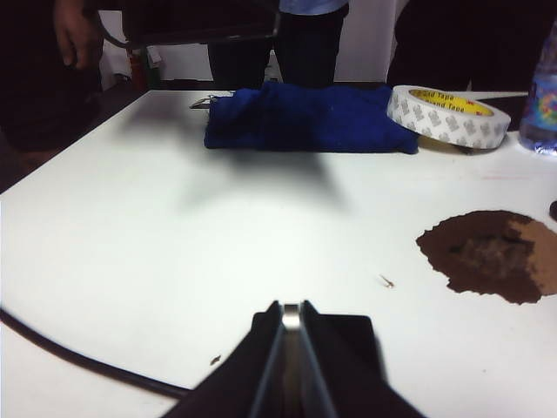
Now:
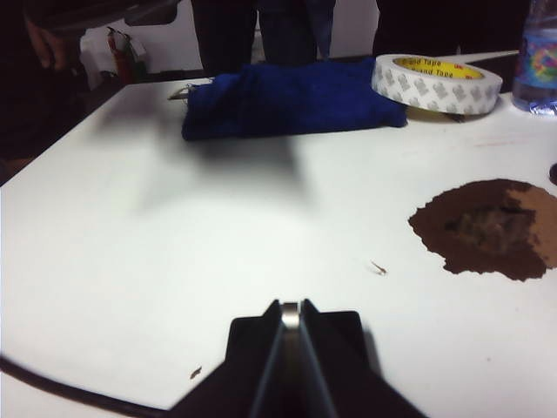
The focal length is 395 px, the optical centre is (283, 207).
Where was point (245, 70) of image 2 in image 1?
[266, 87]
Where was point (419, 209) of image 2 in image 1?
[426, 231]
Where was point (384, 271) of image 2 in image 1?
[391, 284]
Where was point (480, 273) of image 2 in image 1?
[481, 294]
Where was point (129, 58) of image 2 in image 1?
[143, 64]
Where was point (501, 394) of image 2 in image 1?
[495, 402]
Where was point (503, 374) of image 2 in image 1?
[497, 386]
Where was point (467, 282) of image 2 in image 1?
[468, 301]
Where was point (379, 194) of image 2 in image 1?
[390, 214]
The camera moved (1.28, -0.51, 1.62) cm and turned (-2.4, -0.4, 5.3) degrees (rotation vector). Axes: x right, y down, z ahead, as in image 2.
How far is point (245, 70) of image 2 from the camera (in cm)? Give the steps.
In image 1: (266, 87)
Lens distortion: small
Without the rotation = (266, 87) rotated by (2.4, 0.4, -5.3) degrees = (257, 71)
Shift in x = 257 − 245 = 12 px
Pixels from centre = 257 − 283 = -26 px
Depth = (focal length × move right − pixels from centre × move ahead) / shift = (395 × 1.28 − (-26) × 1.62) / 12 = (505.6 − (-42.12)) / 12 = 547.72 / 12 = 45.6 cm
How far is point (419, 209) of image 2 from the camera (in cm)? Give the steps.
In image 1: (426, 231)
Lens distortion: small
Without the rotation = (426, 231) rotated by (2.4, 0.4, -5.3) degrees = (430, 201)
Shift in x = 430 − 419 = 11 px
Pixels from centre = 430 − 283 = 147 px
Depth = (focal length × move right − pixels from centre × move ahead) / shift = (395 × 1.28 − 147 × 1.62) / 11 = (505.6 − 238.14) / 11 = 267.46 / 11 = 24.3 cm
